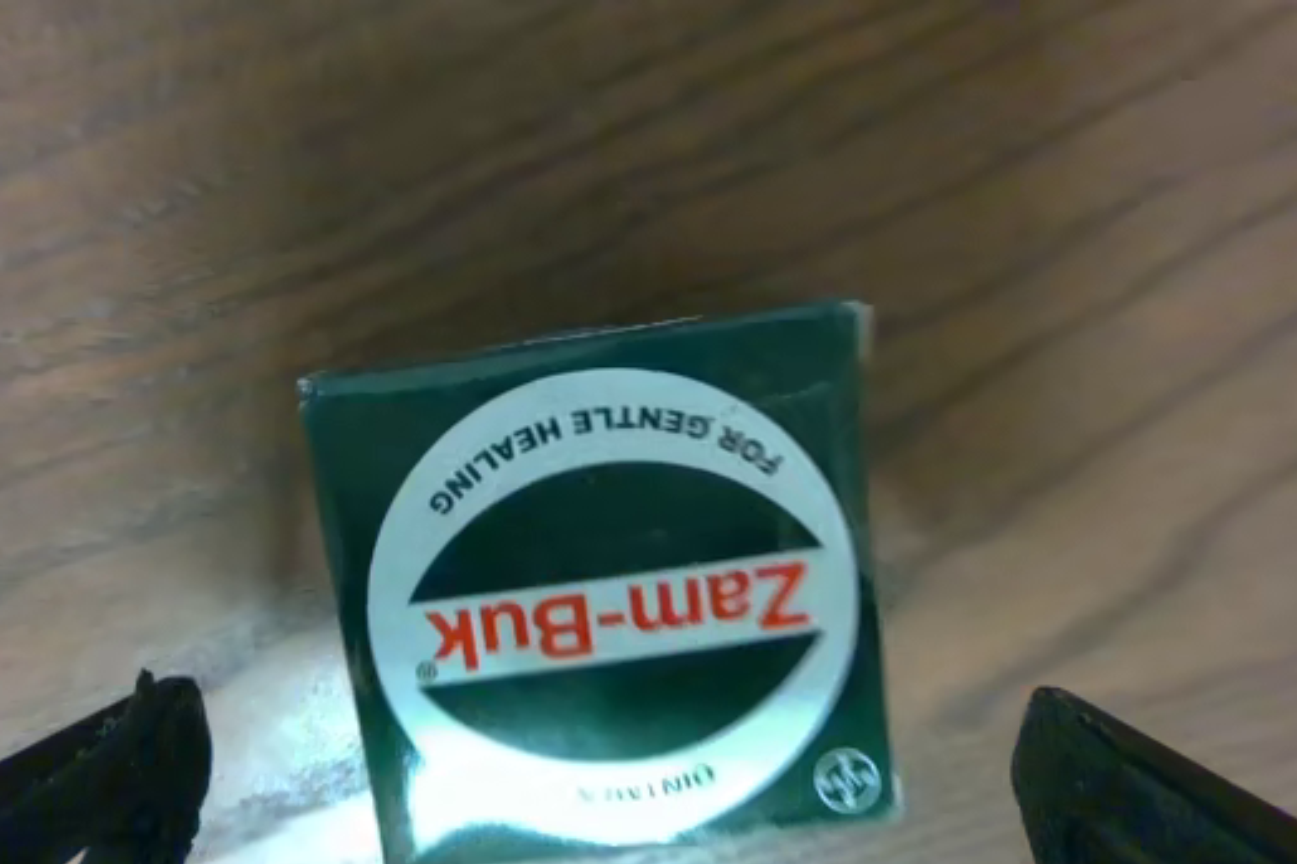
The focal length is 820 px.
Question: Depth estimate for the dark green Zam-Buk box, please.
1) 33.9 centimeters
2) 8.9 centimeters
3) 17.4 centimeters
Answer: 2

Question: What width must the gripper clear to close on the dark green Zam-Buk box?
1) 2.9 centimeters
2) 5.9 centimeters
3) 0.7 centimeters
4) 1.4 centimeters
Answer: 2

